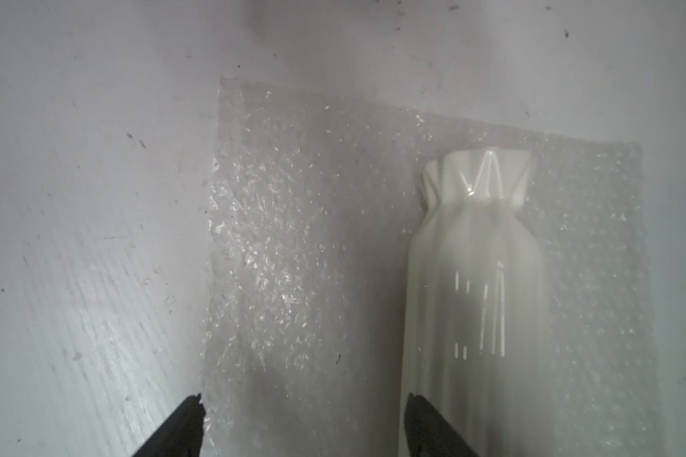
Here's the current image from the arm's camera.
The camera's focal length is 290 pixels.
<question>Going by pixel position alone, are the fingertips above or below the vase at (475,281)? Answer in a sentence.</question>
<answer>In the picture, the fingertips are below the vase at (475,281).</answer>
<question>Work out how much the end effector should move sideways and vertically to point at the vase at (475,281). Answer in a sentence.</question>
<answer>It needs 8 centimetres to the right and 2 centimetres up.</answer>
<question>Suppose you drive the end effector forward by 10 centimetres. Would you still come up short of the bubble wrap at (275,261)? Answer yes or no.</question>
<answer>no</answer>
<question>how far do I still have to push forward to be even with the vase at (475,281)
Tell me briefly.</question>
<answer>Around 5 centimetres to go.</answer>
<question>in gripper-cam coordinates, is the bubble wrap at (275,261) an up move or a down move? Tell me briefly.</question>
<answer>Should be up.</answer>
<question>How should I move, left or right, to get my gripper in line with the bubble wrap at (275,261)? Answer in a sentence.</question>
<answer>I'm going with left.</answer>
